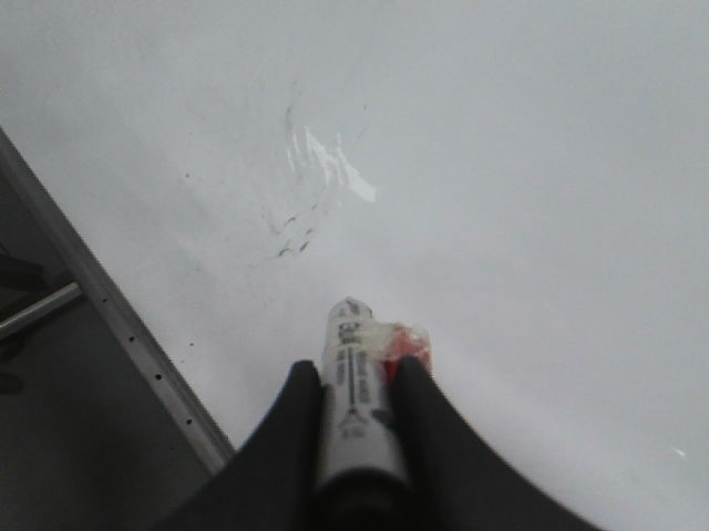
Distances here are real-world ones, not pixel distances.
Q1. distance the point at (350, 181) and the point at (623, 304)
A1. 0.124 m

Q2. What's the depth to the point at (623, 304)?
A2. 0.192 m

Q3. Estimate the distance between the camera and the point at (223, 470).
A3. 0.075 m

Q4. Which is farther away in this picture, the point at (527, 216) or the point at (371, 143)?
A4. the point at (371, 143)

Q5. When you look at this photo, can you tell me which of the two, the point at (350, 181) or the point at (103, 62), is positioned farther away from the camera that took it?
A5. the point at (103, 62)

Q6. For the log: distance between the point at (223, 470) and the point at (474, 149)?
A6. 0.176 m

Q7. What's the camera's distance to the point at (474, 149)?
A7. 0.221 m

